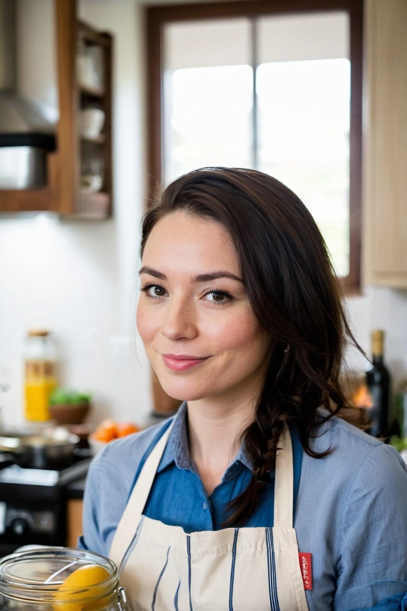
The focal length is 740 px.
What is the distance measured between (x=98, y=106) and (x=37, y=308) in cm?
95

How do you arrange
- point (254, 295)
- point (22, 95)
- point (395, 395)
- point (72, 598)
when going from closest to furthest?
point (72, 598) → point (254, 295) → point (395, 395) → point (22, 95)

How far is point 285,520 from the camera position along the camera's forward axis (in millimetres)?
1190

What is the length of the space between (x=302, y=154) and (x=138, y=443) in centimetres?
204

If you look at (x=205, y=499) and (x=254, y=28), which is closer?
(x=205, y=499)

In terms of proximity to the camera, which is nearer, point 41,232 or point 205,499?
point 205,499

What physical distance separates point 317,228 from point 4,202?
2005 millimetres

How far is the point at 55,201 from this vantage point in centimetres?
292

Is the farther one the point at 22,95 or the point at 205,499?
the point at 22,95

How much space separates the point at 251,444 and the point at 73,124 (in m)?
2.00

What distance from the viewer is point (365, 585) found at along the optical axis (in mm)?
1131

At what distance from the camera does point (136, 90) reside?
3236mm

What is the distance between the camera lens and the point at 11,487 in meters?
2.49

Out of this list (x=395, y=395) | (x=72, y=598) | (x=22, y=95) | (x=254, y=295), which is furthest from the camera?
(x=22, y=95)

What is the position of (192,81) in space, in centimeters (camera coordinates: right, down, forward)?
(-5, -98, 326)

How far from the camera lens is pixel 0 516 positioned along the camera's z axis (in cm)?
255

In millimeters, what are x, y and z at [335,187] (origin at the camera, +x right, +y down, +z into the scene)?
(557, -500, 3145)

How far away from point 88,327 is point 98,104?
3.21 feet

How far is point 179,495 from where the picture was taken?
1.30 metres

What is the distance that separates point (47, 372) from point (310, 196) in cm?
138

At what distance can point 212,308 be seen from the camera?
1.17 metres

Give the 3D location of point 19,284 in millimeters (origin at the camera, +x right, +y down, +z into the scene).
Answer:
(-847, -96, 3424)

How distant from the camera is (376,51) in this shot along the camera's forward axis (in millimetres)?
2453
